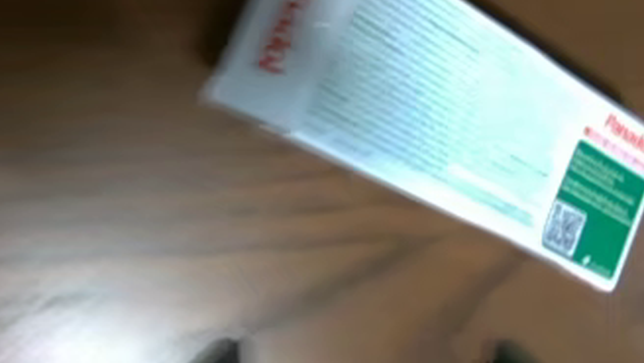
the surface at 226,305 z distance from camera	0.179 m
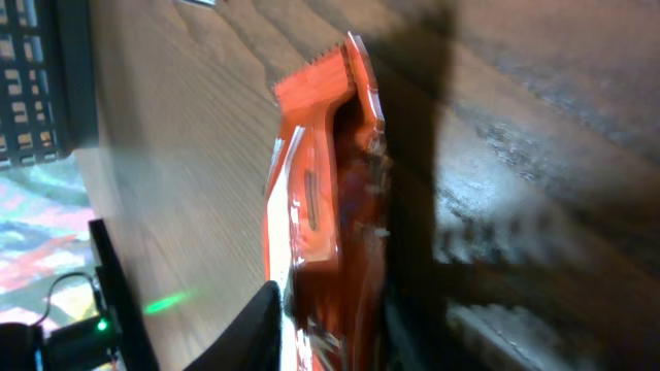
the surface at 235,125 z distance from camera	0.151 m
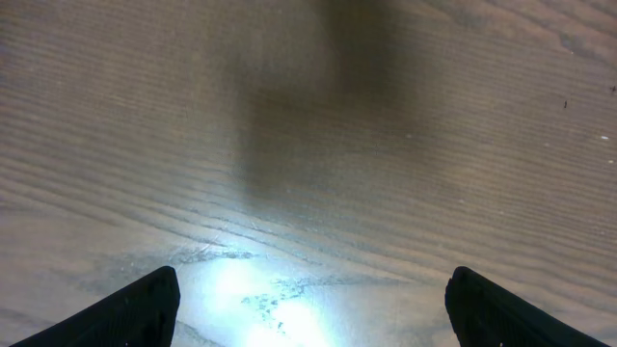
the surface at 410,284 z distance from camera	0.216 m
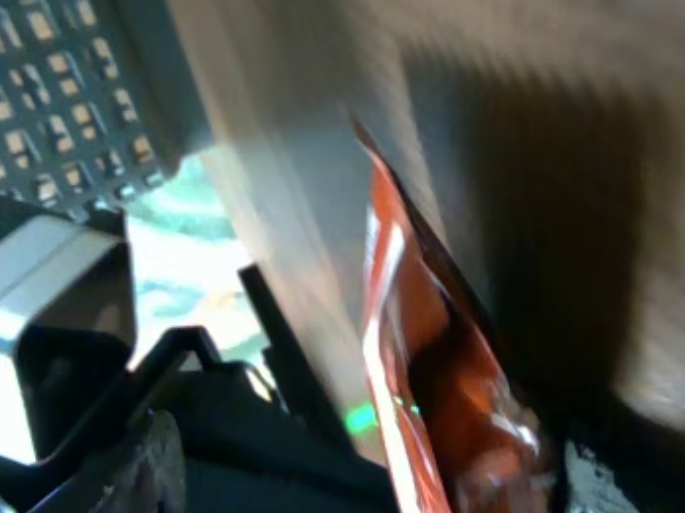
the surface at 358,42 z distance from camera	0.111 m
